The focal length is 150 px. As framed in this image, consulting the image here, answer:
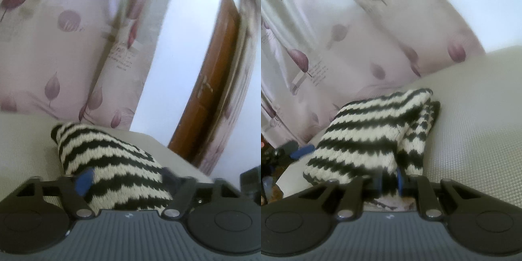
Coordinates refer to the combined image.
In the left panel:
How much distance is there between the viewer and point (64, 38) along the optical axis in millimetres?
364

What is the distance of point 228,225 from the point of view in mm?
42

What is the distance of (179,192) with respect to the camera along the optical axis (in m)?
0.077

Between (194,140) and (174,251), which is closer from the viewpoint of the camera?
(174,251)

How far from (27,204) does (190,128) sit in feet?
3.752

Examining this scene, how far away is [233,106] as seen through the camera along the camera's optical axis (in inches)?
42.78

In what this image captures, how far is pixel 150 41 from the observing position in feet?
1.770

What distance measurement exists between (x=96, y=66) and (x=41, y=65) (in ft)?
0.638

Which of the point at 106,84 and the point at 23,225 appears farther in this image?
the point at 106,84

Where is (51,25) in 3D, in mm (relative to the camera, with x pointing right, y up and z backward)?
(-231, 311, -309)

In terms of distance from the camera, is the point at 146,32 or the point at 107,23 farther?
the point at 146,32

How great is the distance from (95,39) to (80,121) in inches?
12.16

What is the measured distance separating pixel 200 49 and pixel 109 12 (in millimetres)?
650

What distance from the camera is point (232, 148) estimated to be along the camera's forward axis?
4.124 ft

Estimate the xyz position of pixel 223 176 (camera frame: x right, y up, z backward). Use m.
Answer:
(0.980, -0.479, -1.299)

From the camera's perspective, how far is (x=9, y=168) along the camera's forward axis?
0.164 meters

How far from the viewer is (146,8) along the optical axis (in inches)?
17.15
